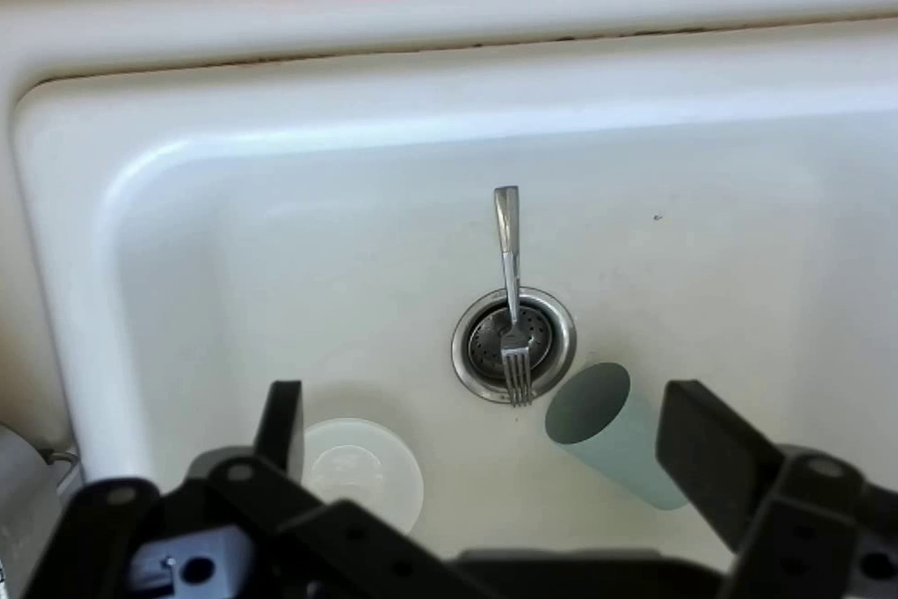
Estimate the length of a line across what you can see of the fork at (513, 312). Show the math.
True size ≈ 19.8 cm
Opposite edges: (508, 186), (517, 406)
Apparent size = √((517 - 508)² + (406 - 186)²) = 220 px
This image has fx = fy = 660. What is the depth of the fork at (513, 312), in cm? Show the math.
Depth = focal length · true size / apparent size = 660 · 19.8 / 220 = 59.4 cm
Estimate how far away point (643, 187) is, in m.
0.541
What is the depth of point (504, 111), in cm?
35.4
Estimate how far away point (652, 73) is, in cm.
35.2
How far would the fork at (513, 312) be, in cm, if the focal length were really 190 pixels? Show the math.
Depth = focal length · true size / apparent size = 190 · 19.8 / 220 = 17.1 cm
